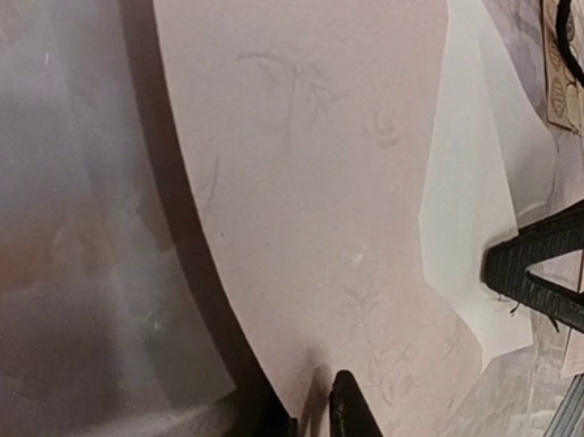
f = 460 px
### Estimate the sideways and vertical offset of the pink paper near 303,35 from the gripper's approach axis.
0.2 cm left and 6.8 cm up

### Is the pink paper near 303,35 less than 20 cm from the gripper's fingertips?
Yes

